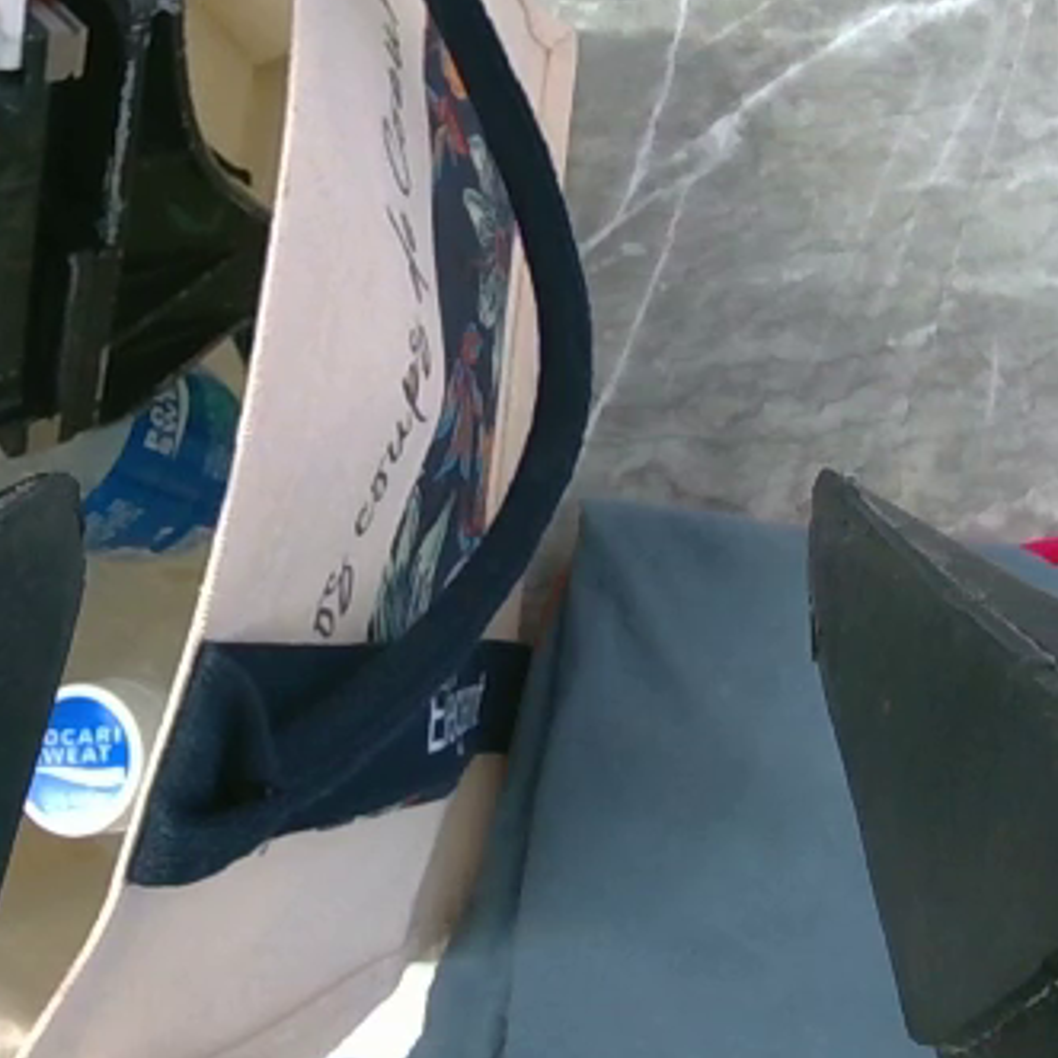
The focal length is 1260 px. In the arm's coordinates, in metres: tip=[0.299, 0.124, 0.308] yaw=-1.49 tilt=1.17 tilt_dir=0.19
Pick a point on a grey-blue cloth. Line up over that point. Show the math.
Grey-blue cloth: at (666, 957)
Where the gripper would land: (680, 636)
Gap right in the image ≈ -0.007 m
Gap up in the image ≈ -0.090 m
Image right, in the arm's axes = (cos(yaw), sin(yaw)) = (cos(-1.49), sin(-1.49)) = (0.081, -0.997)
Image up, in the arm's axes = (-sin(yaw), cos(yaw)) = (0.997, 0.081)
Move = gap right * image right + gap up * image up = -0.007 * (0.081, -0.997) + (-0.090) * (0.997, 0.081) = (-0.090, 0.000) m
Goal = tip + move = (0.299, 0.124) + (-0.090, 0.000) = (0.209, 0.124) m
Distance to move = sqrt((-0.090)^2 + 0.000^2) = 0.090 m
Lined up to begin with (within 0.02 m)? 0.090 >= 0.02, so no
